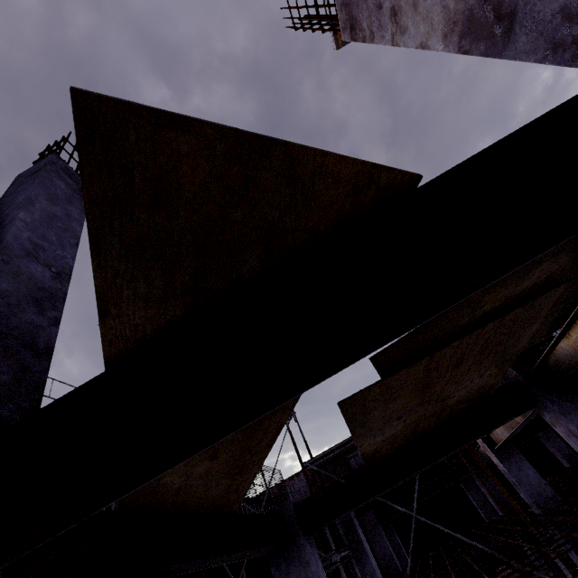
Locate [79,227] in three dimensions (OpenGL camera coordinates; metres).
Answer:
(-2.56, 0.76, -3.53)

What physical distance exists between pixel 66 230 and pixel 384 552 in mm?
15070

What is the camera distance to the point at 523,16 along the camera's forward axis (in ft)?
7.13

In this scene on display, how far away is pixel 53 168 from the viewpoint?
12.2 feet

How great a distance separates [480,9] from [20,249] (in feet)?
14.5

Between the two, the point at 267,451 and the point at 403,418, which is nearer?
the point at 267,451

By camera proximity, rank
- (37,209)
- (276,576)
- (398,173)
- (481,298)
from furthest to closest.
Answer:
(276,576)
(37,209)
(481,298)
(398,173)

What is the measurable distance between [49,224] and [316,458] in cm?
802

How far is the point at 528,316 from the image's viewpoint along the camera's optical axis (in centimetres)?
285

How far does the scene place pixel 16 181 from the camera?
3695mm

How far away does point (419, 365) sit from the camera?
261 centimetres

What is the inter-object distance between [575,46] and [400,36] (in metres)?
1.93

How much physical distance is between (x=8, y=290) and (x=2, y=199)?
6.63 ft

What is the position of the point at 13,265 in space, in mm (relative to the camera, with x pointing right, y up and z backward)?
(-2252, 195, -2359)

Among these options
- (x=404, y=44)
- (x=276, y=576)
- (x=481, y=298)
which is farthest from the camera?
(x=276, y=576)

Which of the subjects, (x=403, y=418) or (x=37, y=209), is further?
(x=403, y=418)

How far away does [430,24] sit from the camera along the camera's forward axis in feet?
9.51

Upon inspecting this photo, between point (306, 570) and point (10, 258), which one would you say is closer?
point (10, 258)

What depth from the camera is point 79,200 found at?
3.86 metres

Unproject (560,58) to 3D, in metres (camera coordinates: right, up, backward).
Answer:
(1.97, 1.68, -2.10)

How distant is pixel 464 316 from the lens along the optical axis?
7.98ft

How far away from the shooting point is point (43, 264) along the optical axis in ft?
8.77

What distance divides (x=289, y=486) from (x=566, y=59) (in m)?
29.2
